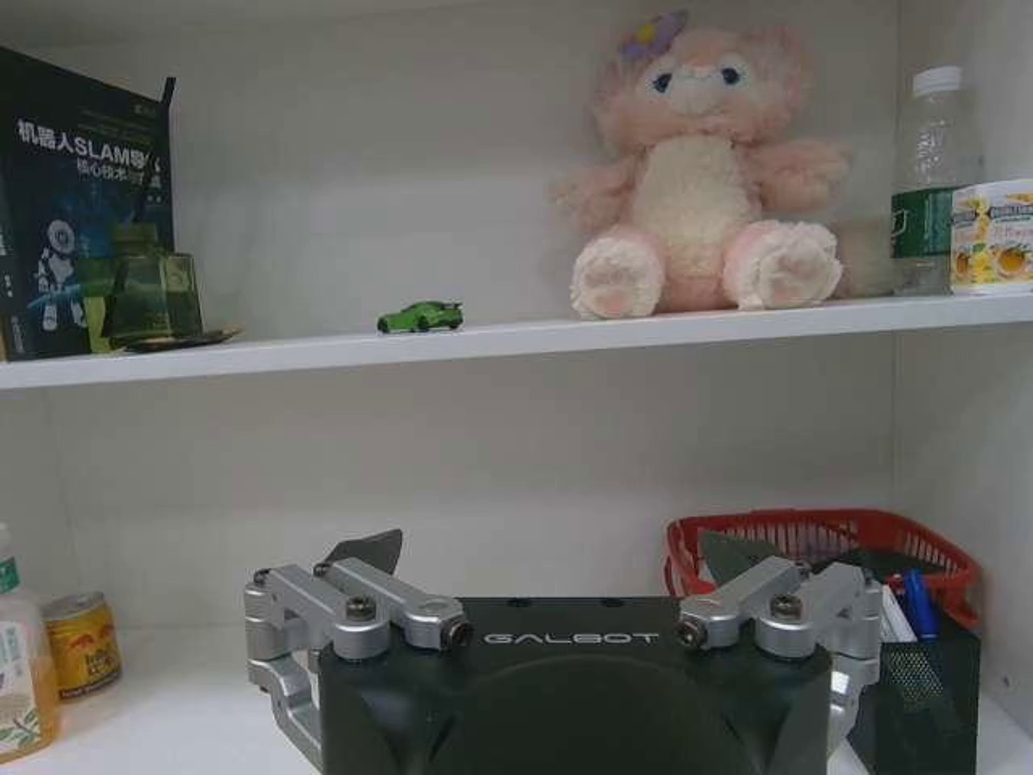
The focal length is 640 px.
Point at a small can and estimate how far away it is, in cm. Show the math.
Pixel: (81, 625)
Opposite edges: (74, 597), (93, 690)
Apparent size = sqrt((93 - 74)**2 + (690 - 597)**2) = 95 px
Physical size ~ 9.6 cm
Depth = focal length * physical size / apparent size = 640 * 9.6 / 95 = 64.7 cm
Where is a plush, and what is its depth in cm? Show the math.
Pixel: (698, 105)
Opposite edges: (596, 168), (846, 153)
Apparent size = sqrt((846 - 596)**2 + (168 - 153)**2) = 250 px
Physical size ~ 20.6 cm
Depth = focal length * physical size / apparent size = 640 * 20.6 / 250 = 52.7 cm
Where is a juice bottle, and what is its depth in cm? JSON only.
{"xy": [26, 666], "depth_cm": 55.5}
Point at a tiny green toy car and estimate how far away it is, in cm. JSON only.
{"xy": [425, 315], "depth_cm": 51.5}
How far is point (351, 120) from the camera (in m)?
0.67
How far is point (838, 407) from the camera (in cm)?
68.2
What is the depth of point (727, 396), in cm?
68.8
